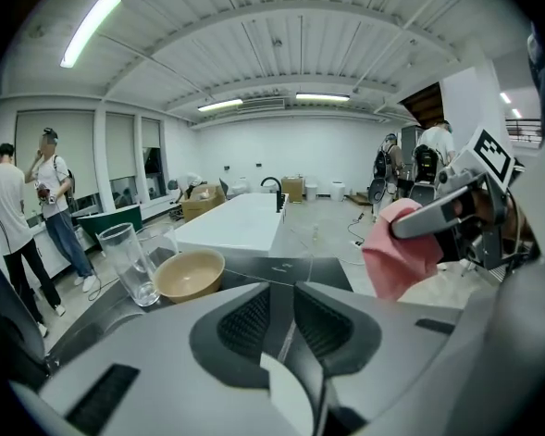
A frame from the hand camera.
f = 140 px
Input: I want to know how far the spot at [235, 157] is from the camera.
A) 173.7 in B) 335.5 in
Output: A) 173.7 in
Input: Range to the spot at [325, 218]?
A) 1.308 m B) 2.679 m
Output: B) 2.679 m
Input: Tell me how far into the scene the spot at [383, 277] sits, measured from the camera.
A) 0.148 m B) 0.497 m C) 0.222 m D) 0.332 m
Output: A) 0.148 m
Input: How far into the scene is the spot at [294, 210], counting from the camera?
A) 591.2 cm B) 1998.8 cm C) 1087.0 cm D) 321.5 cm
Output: D) 321.5 cm
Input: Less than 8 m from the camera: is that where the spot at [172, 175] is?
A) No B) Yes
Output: B) Yes
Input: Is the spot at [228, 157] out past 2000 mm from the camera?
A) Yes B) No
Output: A) Yes
